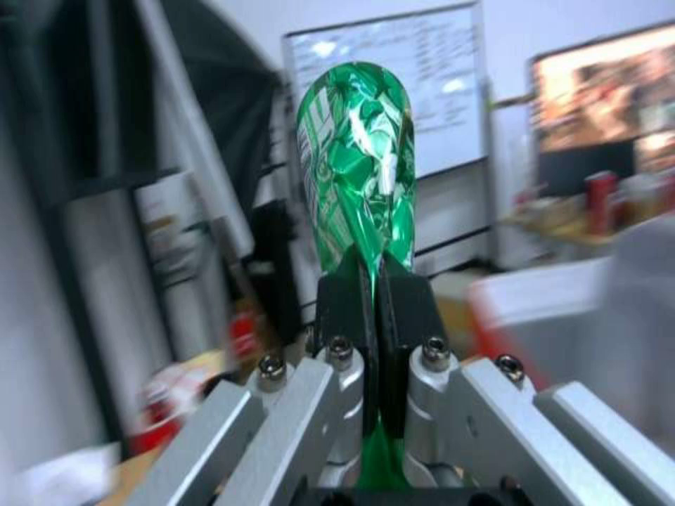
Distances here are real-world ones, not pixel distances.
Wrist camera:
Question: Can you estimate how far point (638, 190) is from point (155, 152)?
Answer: about 139.8 centimeters

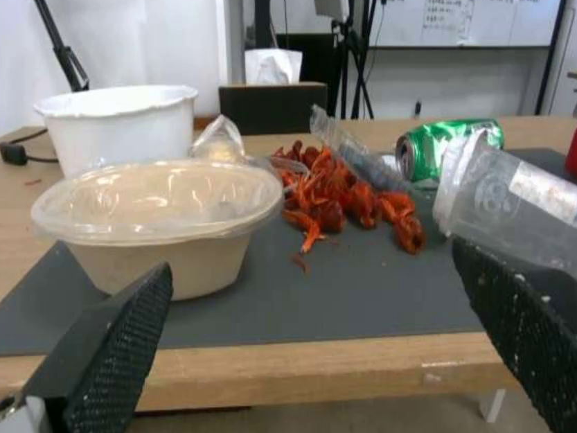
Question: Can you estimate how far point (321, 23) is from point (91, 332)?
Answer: about 275.4 centimeters

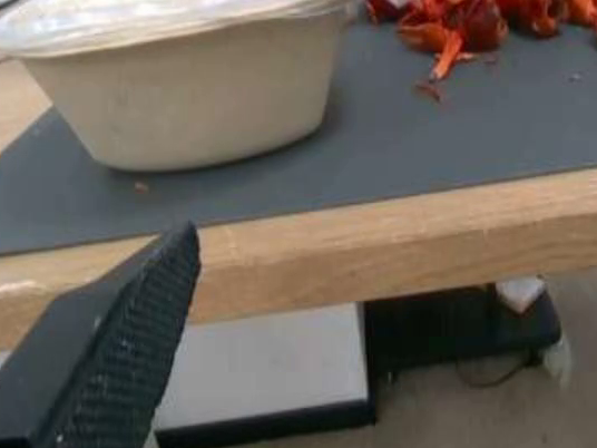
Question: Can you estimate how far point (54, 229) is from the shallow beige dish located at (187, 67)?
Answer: about 9.2 centimeters

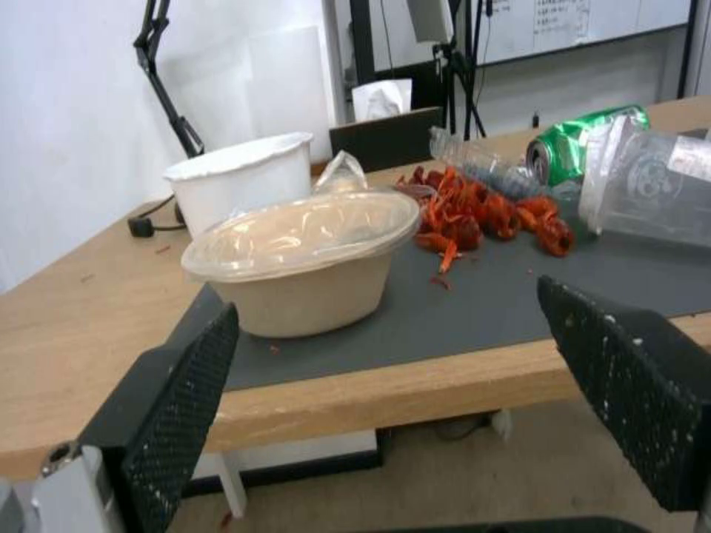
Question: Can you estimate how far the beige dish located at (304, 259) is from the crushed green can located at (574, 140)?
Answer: about 40.1 centimeters

